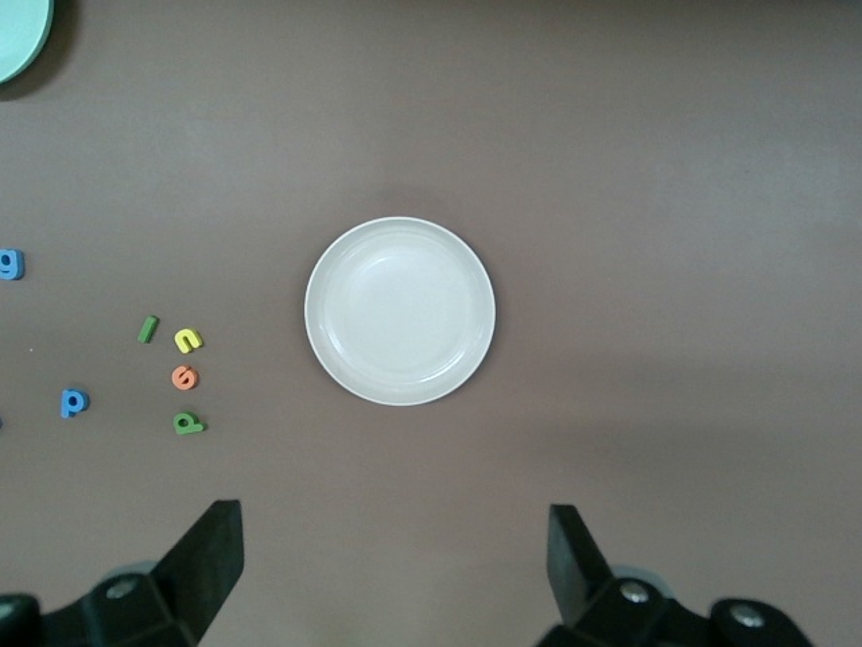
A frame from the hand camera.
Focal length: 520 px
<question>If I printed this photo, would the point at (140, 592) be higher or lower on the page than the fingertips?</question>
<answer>Lower</answer>
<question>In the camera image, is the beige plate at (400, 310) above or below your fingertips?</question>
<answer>Above</answer>
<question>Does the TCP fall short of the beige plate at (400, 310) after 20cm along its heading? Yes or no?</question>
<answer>Yes</answer>
